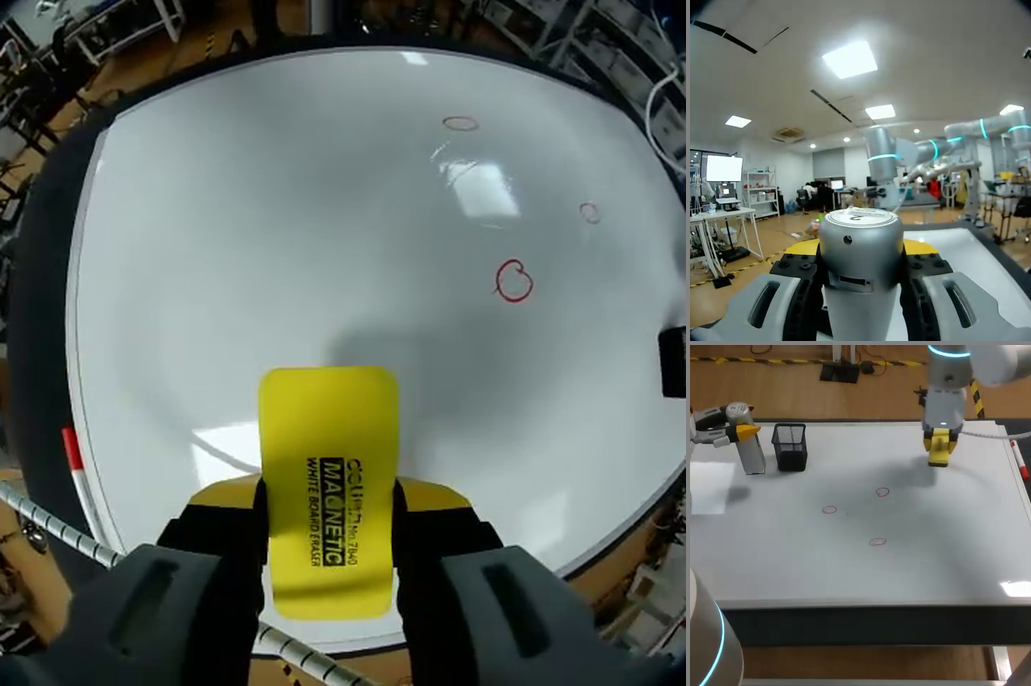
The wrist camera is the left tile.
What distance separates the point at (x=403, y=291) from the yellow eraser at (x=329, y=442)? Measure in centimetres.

Approximately 12.0 centimetres.

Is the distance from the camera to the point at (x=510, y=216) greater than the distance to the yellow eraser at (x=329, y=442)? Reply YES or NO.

YES.

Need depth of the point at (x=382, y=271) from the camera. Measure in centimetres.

Approximately 18.7 centimetres.

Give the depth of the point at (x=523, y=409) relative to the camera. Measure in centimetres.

Approximately 17.7 centimetres.

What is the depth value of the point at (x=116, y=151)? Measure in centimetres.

Approximately 20.3 centimetres.

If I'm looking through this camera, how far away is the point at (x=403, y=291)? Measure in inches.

Approximately 7.3 inches.

